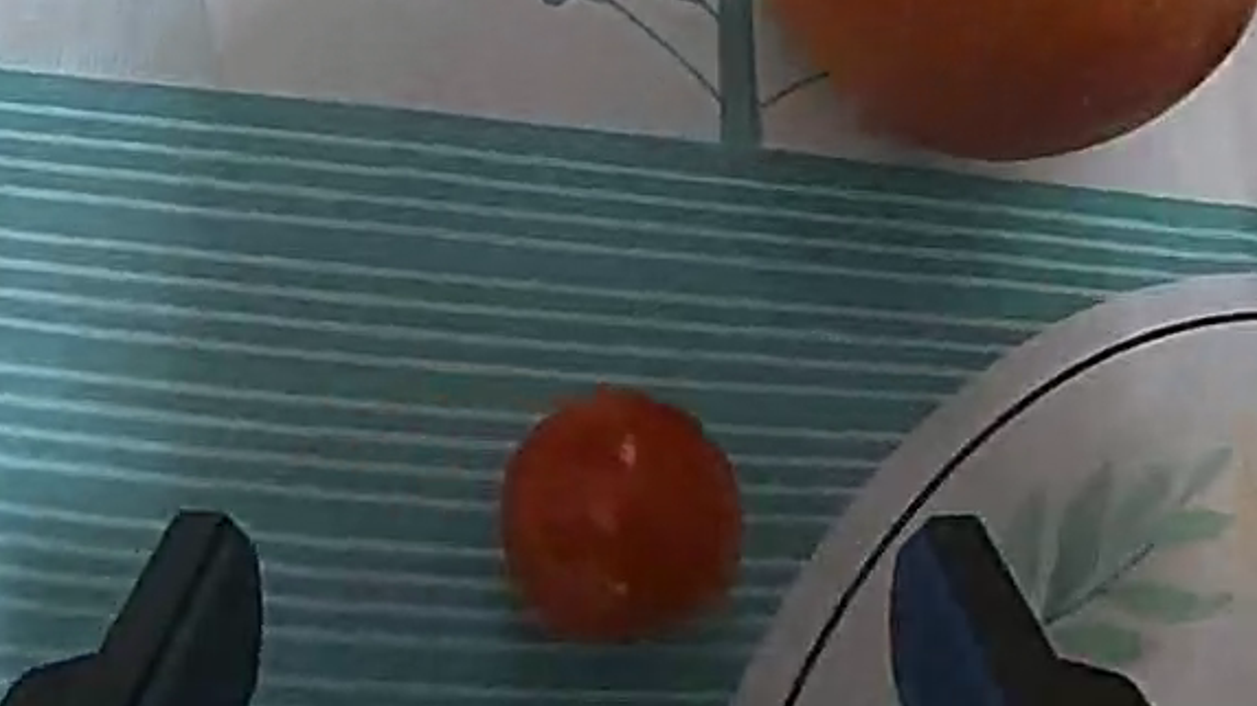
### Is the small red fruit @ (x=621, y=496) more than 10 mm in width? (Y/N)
Y

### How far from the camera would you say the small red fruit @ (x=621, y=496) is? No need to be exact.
Roughly 0.14 m.

